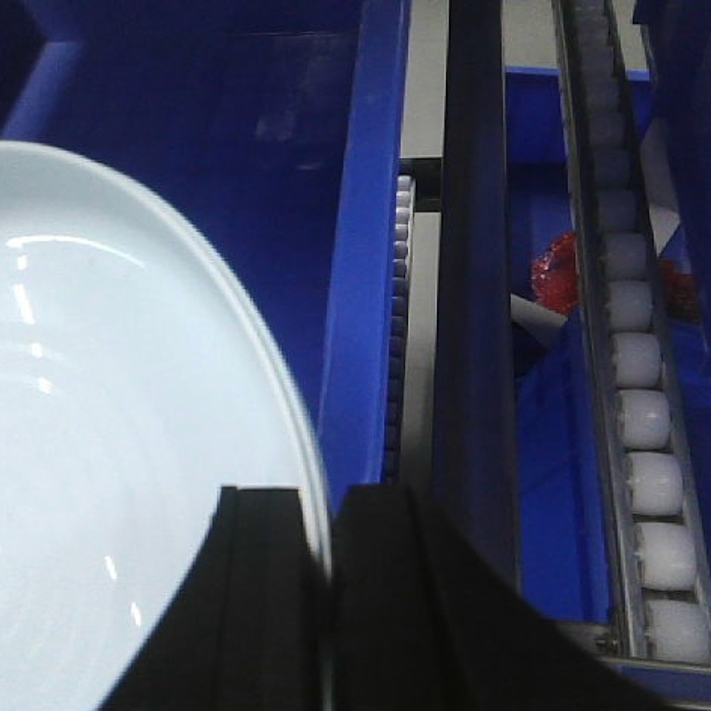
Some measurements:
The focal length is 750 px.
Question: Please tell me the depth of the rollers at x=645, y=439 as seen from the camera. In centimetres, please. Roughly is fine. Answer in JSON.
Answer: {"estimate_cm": 39}

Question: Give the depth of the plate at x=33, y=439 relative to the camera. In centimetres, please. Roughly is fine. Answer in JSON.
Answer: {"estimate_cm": 17}

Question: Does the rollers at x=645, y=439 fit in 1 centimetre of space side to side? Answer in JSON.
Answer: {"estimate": false}

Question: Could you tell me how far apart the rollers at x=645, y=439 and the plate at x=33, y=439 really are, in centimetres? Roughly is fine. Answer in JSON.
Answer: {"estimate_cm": 32}

